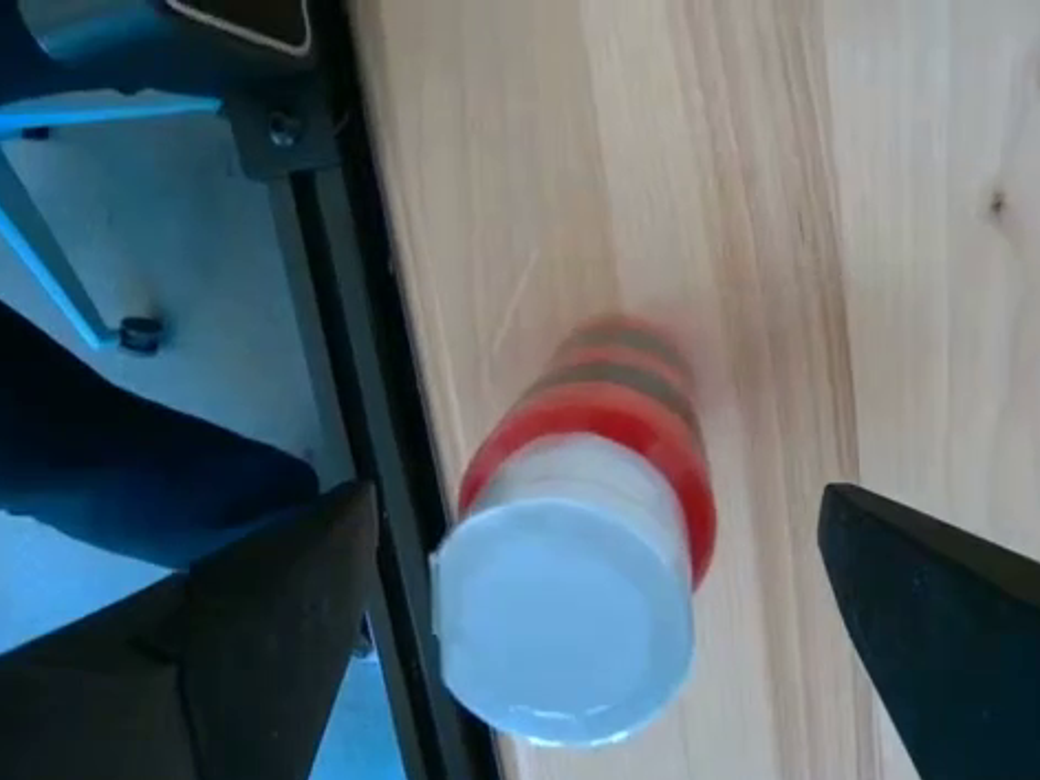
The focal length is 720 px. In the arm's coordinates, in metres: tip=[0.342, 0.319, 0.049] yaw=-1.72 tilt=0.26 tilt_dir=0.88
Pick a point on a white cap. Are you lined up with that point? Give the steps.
White cap: pixel (573, 596)
Where the gripper would land: (607, 513)
Gap right in the picture ≈ 0.003 m
Gap up in the picture ≈ 0.009 m (measured in the arm's xy plane; from this camera angle, the point appears below the landing spot)
Picture right, in the arm's axes = (cos(yaw), sin(yaw)) = (cos(-1.72), sin(-1.72)) = (-0.149, -0.989)
Picture up, in the arm's axes = (-sin(yaw), cos(yaw)) = (0.989, -0.149)
Move = gap right × picture right + gap up × picture up = 0.003 × (-0.149, -0.989) + 0.009 × (0.989, -0.149) = (0.008, -0.004) m
Goal = tip + move = (0.342, 0.319) + (0.008, -0.004) = (0.350, 0.315) m
Length of the move = √(0.008² + (-0.004)²) = 0.009 m
Lined up (within 0.02 m)? 0.009 < 0.02, so yes
